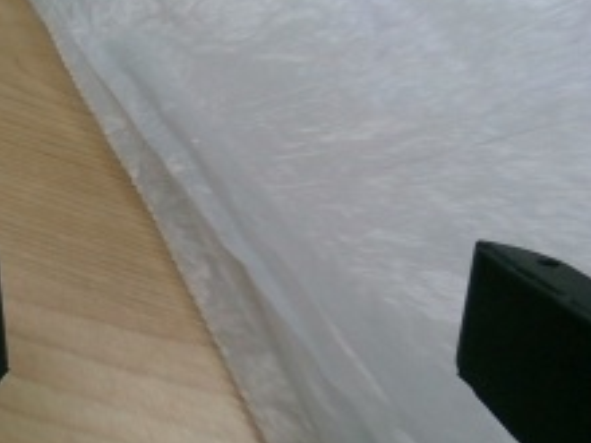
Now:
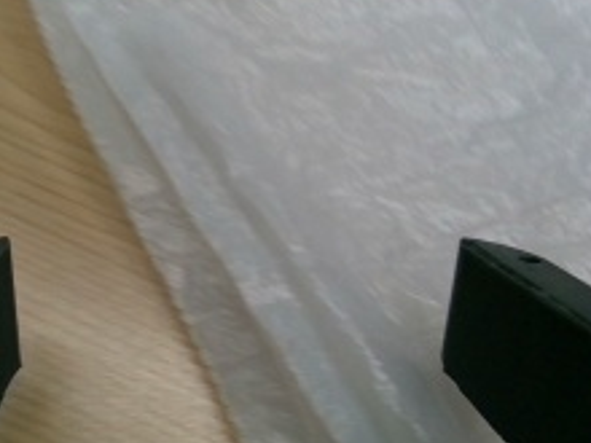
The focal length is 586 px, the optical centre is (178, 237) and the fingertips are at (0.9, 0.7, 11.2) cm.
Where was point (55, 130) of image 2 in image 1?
[67, 107]
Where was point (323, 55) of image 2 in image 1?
[233, 49]
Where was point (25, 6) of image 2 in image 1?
[45, 32]
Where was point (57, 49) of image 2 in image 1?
[65, 54]
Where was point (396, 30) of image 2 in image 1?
[281, 30]
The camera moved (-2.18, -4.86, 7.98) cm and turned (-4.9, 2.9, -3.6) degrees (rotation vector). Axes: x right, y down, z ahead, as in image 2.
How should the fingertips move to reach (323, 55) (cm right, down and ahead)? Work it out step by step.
Same point in image 1: (233, 49)
Lens distortion: small
Without the rotation = (233, 49) rotated by (4.9, -2.9, 3.6) degrees = (218, -4)
Parallax in x = 218 - 323 = -105 px
Pixels from centre = 218 - 178 = 40 px
Depth = (focal length * move right - pixels from centre * move ahead) / parallax = (586 * (-2.18) - 40 * 7.98) / (-105) = (-1277.48 - 319.2) / (-105) = -1596.68 / (-105) = 15.2 cm
Right of the camera = (x - centre x) * depth / focal length = (323 - 178) * 15.2 / 586 = 3.8 cm
Down from the camera = (y - centre y) * depth / focal length = (55 - 237) * 15.2 / 586 = -4.7 cm
Offset = (right, down, depth) - fingertips = (3.8, -4.7, 15.2) - (0.9, 0.7, 11.2) = (2.9, -5.4, 4.0) cm
Between the fingers? no
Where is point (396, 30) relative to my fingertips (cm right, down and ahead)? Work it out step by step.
Same point in image 1: (281, 30)
Lens distortion: small
Without the rotation = (281, 30) rotated by (4.9, -2.9, 3.6) degrees = (268, -20)
Parallax in x = 268 - 396 = -128 px
Pixels from centre = 268 - 178 = 90 px
Depth = (focal length * move right - pixels from centre * move ahead) / parallax = (586 * (-2.18) - 90 * 7.98) / (-128) = (-1277.48 - 718.2) / (-128) = -1995.68 / (-128) = 15.6 cm
Right of the camera = (x - centre x) * depth / focal length = (396 - 178) * 15.6 / 586 = 5.8 cm
Down from the camera = (y - centre y) * depth / focal length = (30 - 237) * 15.6 / 586 = -5.5 cm
Offset = (right, down, depth) - fingertips = (5.8, -5.5, 15.6) - (0.9, 0.7, 11.2) = (4.9, -6.2, 4.4) cm
Between the fingers? no
